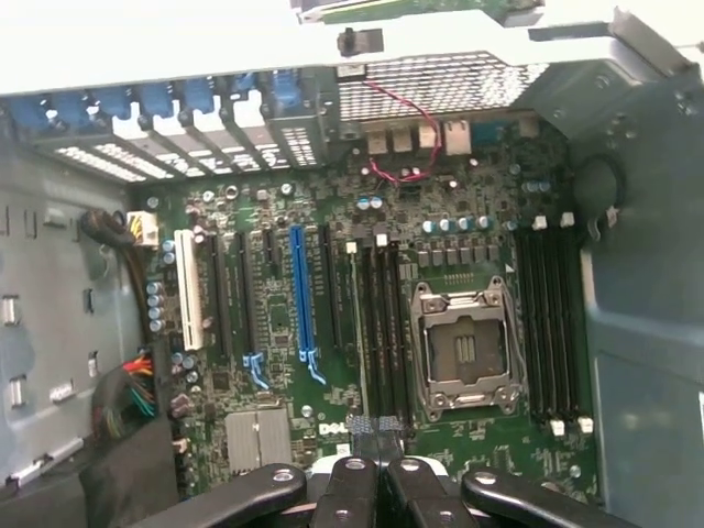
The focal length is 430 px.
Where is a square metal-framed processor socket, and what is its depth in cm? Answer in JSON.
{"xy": [462, 350], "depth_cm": 32.4}
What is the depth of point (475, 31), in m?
0.176
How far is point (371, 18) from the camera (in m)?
0.285
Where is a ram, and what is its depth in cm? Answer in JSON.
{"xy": [360, 331], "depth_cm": 30.4}
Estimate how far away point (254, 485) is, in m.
0.094
